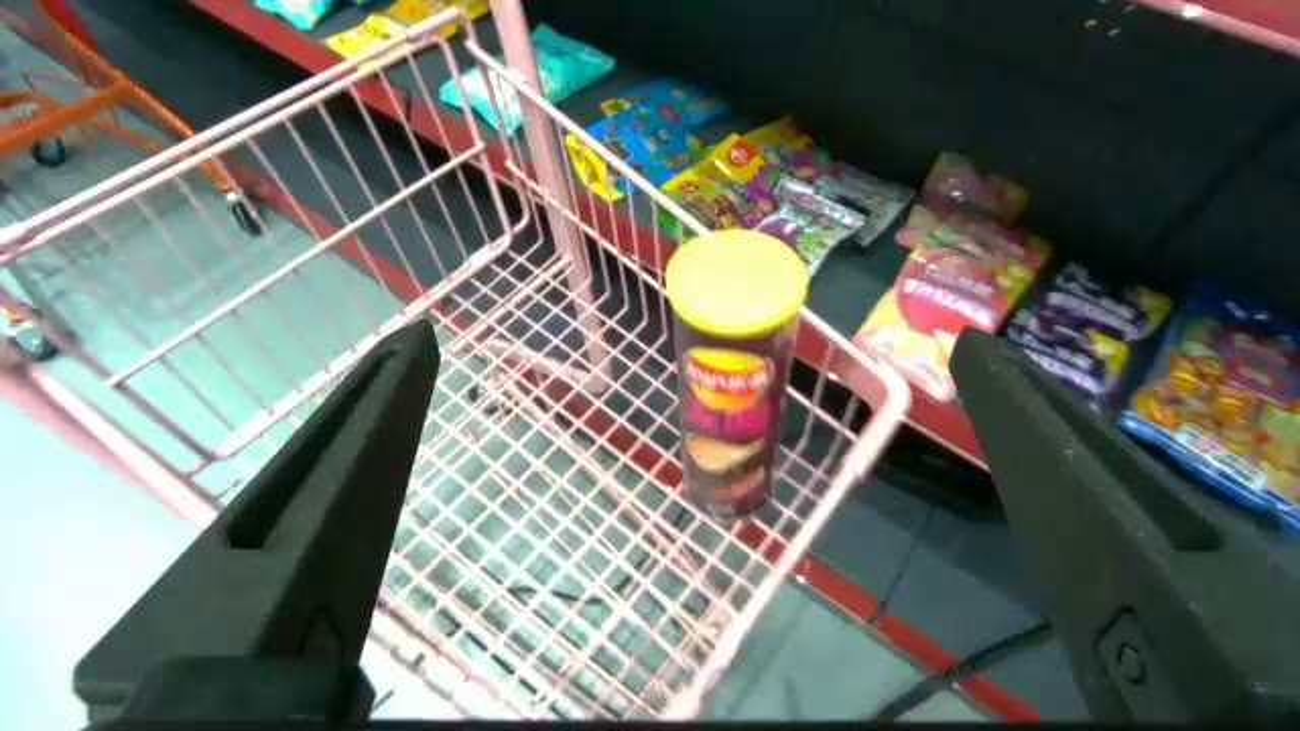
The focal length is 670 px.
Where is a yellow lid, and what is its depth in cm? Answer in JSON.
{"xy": [738, 275], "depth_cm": 32.8}
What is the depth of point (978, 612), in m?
0.925
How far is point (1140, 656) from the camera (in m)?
0.075
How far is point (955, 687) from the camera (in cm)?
89.6
